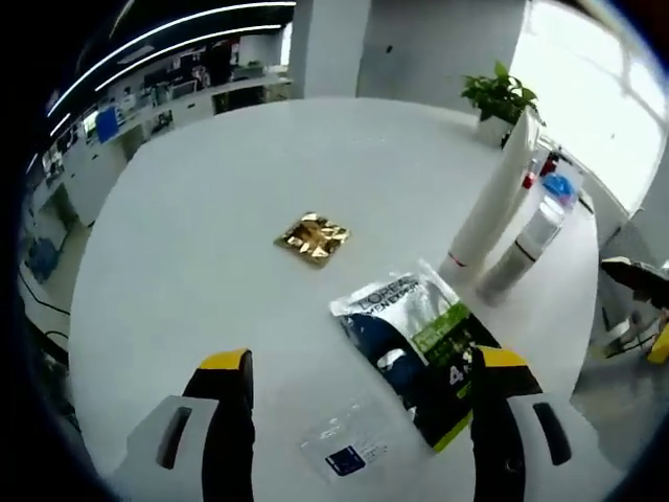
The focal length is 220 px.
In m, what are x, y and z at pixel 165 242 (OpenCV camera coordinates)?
(-0.243, -0.020, 0.205)

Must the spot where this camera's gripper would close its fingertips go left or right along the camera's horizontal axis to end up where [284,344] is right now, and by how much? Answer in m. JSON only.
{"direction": "left", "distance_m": 0.054}

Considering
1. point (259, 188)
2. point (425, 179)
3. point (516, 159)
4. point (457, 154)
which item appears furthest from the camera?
point (457, 154)

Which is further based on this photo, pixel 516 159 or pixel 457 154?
pixel 457 154

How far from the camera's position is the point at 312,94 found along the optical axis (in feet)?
6.498

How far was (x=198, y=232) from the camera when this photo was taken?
221 mm

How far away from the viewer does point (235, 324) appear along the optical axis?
163mm

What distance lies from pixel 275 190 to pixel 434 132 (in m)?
0.580

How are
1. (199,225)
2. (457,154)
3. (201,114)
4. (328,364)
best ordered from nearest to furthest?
(328,364)
(199,225)
(457,154)
(201,114)

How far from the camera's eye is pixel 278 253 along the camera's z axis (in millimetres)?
218

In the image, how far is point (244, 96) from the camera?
6.283ft

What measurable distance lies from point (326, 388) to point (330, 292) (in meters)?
0.086

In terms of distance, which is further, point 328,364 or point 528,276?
point 528,276

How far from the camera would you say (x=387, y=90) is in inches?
93.93

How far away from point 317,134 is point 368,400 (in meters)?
0.502

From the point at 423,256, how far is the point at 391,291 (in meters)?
0.065

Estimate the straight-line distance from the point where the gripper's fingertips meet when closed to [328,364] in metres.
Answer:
0.048

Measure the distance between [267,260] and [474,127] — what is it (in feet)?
3.933

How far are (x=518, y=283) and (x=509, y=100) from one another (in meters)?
0.781

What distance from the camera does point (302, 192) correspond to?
0.289 metres

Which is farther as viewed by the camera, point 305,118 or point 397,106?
point 397,106

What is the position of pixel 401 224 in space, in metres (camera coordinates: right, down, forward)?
(0.058, -0.042, 0.271)

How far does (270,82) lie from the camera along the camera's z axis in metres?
1.615

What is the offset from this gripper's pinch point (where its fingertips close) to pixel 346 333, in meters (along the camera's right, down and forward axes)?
(-0.005, 0.011, 0.049)

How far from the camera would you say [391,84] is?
7.485ft

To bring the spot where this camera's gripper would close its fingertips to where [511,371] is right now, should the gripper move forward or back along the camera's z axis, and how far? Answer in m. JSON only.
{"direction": "back", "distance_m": 0.053}

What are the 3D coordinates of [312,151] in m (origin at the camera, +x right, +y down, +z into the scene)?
(-0.082, -0.202, 0.380)
